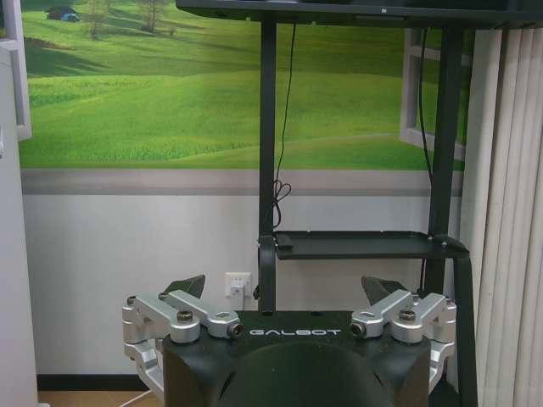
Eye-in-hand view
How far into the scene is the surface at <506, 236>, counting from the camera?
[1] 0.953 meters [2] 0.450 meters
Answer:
1
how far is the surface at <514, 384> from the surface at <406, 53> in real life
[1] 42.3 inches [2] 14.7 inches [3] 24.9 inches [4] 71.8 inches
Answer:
1
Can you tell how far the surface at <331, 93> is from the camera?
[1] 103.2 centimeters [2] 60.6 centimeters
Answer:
1
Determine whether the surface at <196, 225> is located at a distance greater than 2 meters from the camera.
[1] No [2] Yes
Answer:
1
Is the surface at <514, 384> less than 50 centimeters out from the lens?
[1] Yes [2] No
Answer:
2
